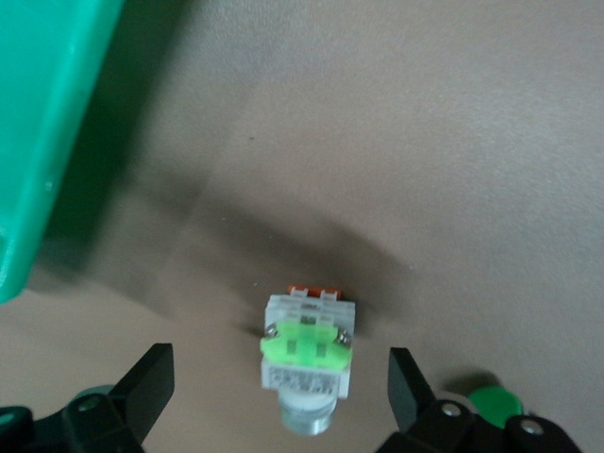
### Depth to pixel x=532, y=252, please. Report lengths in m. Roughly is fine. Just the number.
0.14

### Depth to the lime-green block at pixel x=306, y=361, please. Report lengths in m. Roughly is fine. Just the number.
0.15

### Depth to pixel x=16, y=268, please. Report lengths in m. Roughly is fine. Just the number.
0.15

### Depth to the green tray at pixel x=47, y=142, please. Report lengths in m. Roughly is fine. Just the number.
0.12

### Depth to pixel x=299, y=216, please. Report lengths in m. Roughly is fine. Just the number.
0.15

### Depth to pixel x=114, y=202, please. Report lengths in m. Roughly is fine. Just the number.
0.16

